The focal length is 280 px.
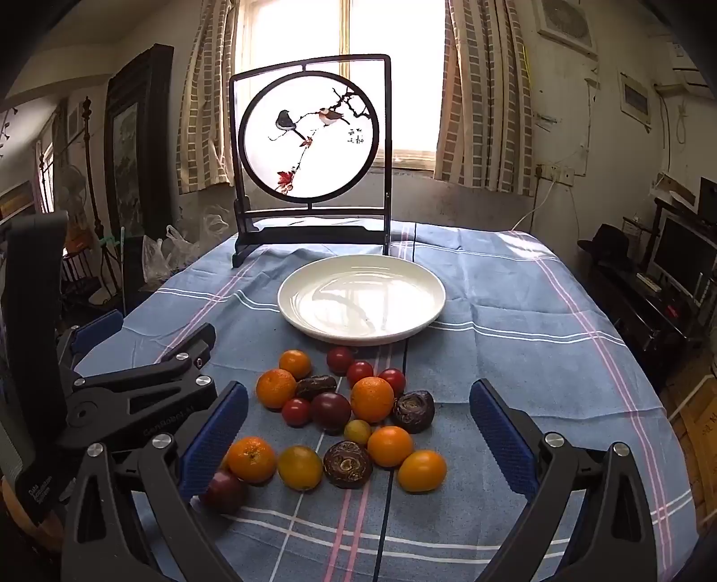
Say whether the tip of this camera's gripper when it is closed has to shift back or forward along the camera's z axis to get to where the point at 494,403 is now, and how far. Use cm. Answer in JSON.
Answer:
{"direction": "back", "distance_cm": 3.8}

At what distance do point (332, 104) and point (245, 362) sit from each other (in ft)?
1.650

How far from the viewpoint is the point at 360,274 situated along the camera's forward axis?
19.82 inches

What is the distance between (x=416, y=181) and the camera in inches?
44.61

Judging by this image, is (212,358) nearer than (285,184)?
Yes

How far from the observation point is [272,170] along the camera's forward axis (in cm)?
52.4

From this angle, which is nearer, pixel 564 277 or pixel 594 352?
pixel 594 352

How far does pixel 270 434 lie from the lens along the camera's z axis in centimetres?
24.1

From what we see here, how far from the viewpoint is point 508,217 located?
1.108 meters

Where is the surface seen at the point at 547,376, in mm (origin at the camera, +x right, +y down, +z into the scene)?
(242, 92, 290)

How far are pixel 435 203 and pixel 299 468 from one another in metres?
1.214

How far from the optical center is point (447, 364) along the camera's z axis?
1.062 feet

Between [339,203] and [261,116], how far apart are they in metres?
0.805

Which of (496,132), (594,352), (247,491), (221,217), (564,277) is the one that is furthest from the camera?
(221,217)

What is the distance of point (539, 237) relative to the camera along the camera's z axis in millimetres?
1082

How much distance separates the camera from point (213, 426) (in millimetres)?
75

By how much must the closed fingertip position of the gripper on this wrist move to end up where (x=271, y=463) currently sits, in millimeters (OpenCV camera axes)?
(-76, 98, 69)

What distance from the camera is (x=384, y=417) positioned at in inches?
10.17

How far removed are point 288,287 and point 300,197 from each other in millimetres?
239

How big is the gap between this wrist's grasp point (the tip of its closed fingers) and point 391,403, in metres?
0.135

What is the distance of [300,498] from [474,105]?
117.1cm

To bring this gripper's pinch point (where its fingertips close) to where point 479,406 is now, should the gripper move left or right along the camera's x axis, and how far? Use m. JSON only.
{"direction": "right", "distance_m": 0.050}

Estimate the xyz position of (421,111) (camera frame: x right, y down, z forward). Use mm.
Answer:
(274, -871, 996)

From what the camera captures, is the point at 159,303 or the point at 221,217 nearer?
the point at 159,303

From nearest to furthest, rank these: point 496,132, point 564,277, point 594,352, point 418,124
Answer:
point 594,352
point 564,277
point 496,132
point 418,124

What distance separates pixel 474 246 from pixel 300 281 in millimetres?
451

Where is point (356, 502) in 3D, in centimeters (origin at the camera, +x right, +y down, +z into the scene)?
(-0.4, 16.1, 18.3)
